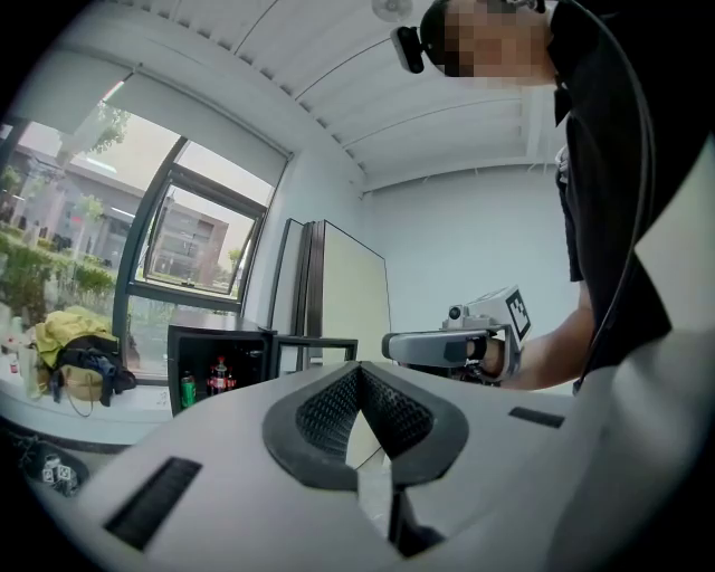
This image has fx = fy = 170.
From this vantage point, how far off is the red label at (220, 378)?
1.9 feet
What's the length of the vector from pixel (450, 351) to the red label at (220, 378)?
3.0 feet
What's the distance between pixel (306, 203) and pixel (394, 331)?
4.8 feet
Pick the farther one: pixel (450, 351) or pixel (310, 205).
pixel (310, 205)
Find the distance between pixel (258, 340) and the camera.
1.9 feet
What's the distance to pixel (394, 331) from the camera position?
5.2 feet
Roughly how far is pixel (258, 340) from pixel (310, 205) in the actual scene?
4.1 feet
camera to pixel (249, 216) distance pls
4.2 feet
